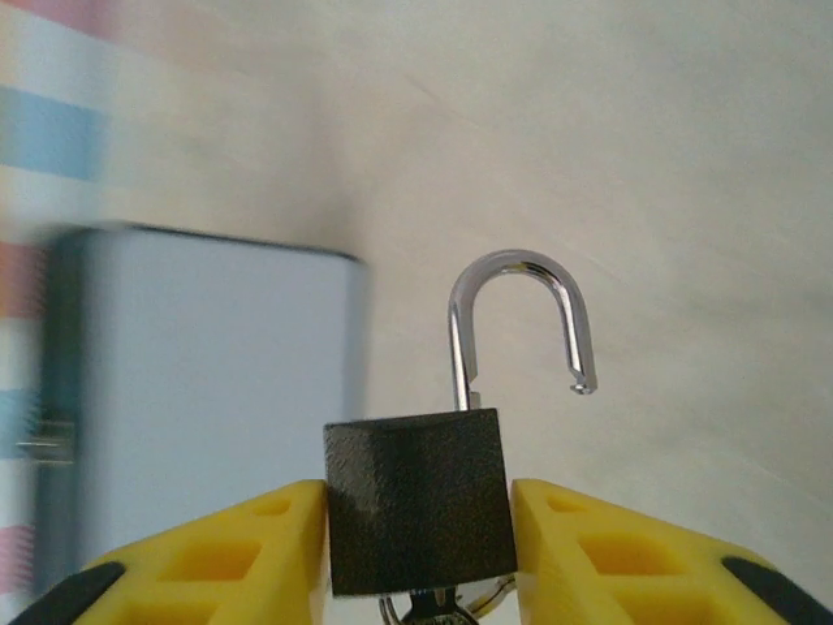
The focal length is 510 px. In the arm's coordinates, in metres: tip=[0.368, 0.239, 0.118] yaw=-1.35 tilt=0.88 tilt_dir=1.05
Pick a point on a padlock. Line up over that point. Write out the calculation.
Padlock: at (414, 495)
Spot straight below the gripper: (418, 507)
Offset right in the image ≈ 0.004 m
Offset up in the image ≈ 0.004 m
Image right, in the arm's axes = (cos(yaw), sin(yaw)) = (cos(-1.35), sin(-1.35)) = (0.219, -0.976)
Image up, in the arm's axes = (-sin(yaw), cos(yaw)) = (0.976, 0.219)
Move = offset right × image right + offset up × image up = 0.004 × (0.219, -0.976) + 0.004 × (0.976, 0.219) = (0.005, -0.003) m
New position = tip + move = (0.368, 0.239) + (0.005, -0.003) = (0.373, 0.236) m
Distance to move = √(0.005² + (-0.003)²) = 0.006 m
Lined up before moving (within 0.02 m)? 0.006 < 0.02, so yes
